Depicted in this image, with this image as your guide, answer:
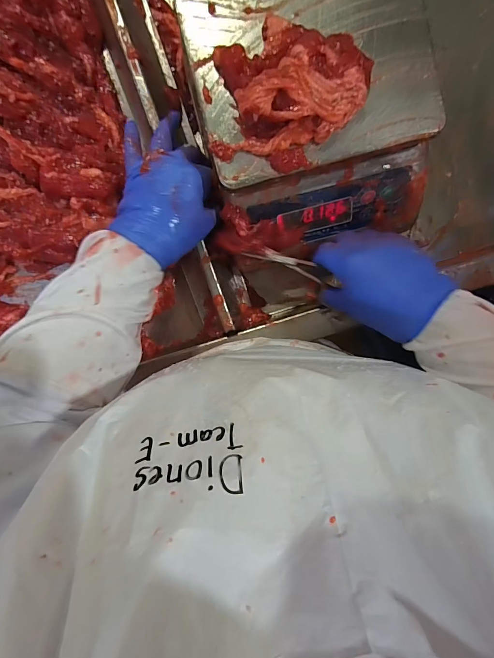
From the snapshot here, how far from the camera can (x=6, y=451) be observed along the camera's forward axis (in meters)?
0.206

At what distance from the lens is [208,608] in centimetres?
11.8

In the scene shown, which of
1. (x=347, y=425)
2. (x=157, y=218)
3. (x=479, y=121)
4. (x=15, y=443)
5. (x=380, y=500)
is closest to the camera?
(x=380, y=500)

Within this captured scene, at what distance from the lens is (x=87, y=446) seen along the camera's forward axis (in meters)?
0.179

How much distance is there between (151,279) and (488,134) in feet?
1.564

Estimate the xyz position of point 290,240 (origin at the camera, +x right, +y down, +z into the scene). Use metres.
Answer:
(0.052, -0.104, 0.401)

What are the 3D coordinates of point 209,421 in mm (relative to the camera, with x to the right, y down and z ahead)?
(-21, 50, 186)

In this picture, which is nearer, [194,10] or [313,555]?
[313,555]

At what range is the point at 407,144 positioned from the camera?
0.333 m

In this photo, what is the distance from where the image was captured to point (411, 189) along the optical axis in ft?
1.257

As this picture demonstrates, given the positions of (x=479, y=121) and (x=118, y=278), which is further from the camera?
(x=479, y=121)

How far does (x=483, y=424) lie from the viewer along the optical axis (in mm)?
196

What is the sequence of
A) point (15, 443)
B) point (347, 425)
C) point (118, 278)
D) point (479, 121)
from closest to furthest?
point (347, 425), point (15, 443), point (118, 278), point (479, 121)

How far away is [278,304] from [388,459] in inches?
12.37

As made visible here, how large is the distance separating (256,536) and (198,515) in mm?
25

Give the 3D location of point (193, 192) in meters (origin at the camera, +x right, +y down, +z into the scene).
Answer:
(-0.055, -0.138, 0.343)

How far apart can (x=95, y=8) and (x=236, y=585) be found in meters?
0.572

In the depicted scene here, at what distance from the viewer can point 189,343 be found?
0.462m

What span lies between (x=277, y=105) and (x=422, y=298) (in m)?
0.217

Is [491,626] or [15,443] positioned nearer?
[491,626]

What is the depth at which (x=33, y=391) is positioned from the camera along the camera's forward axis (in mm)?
246

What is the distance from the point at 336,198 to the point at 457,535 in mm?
330

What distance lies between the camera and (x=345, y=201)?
0.383 metres
